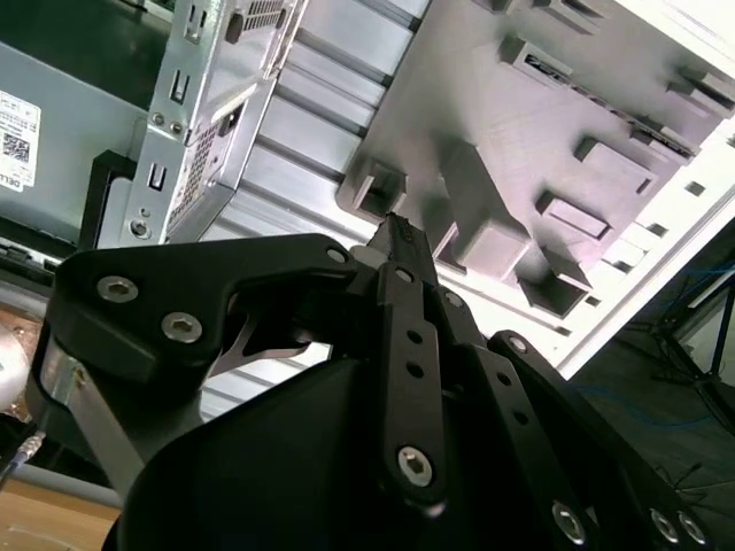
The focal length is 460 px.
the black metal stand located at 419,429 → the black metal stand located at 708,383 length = 136.8 cm
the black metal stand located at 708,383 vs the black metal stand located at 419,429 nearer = the black metal stand located at 419,429
